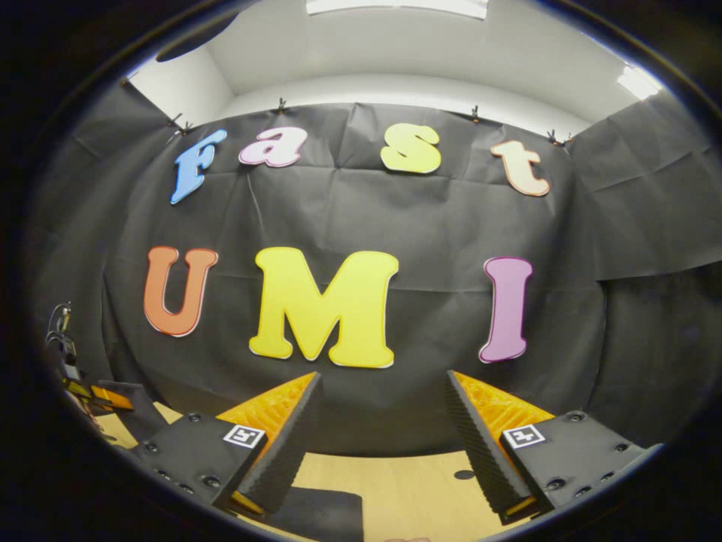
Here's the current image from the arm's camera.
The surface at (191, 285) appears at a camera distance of 60 cm.
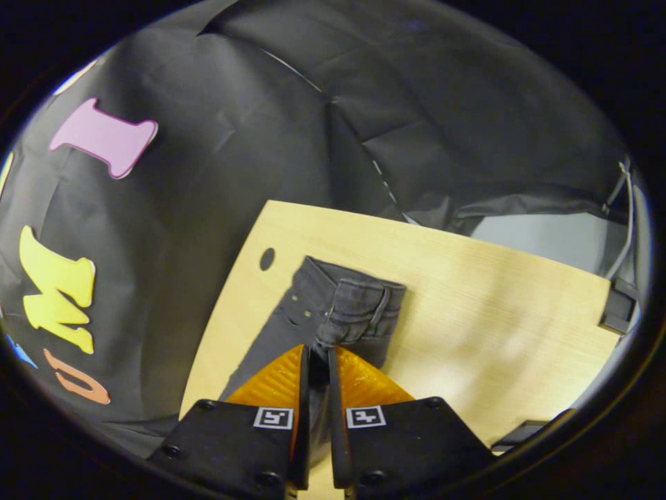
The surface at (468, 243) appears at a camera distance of 21 cm.
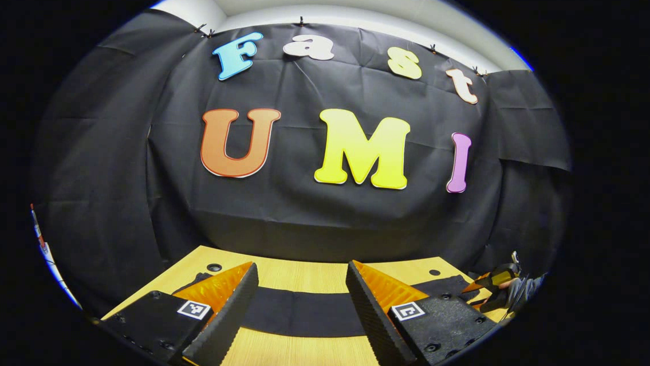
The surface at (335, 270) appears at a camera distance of 59 cm.
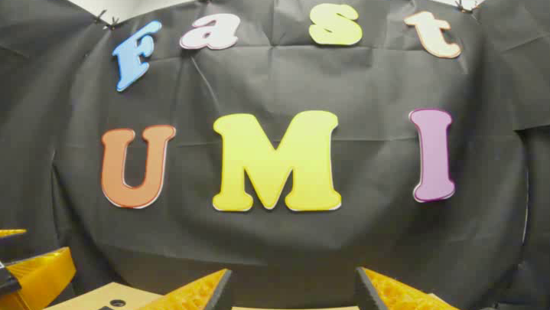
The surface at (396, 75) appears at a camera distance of 68 cm.
